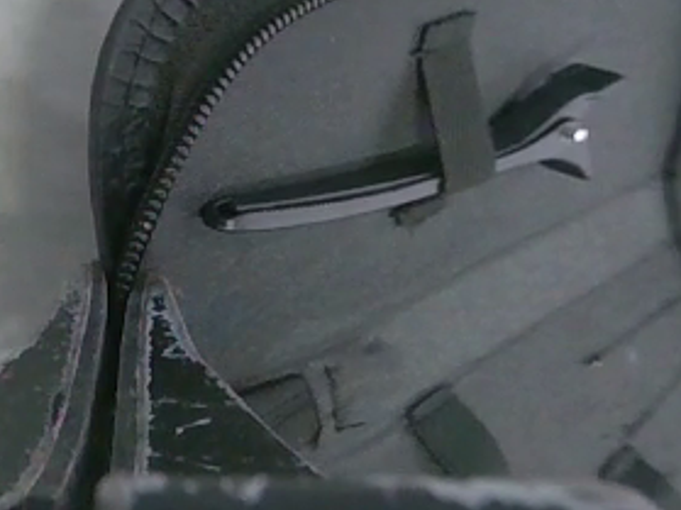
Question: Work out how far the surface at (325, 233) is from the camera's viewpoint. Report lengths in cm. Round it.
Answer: About 18 centimeters.

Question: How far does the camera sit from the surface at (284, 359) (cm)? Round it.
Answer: Close to 18 centimeters.

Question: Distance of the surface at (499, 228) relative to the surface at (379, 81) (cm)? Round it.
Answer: About 6 centimeters.

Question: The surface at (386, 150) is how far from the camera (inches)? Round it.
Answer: It's about 7 inches away.

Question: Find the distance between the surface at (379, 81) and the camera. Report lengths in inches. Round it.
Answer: 7 inches from the camera.

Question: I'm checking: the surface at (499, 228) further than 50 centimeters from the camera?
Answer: no

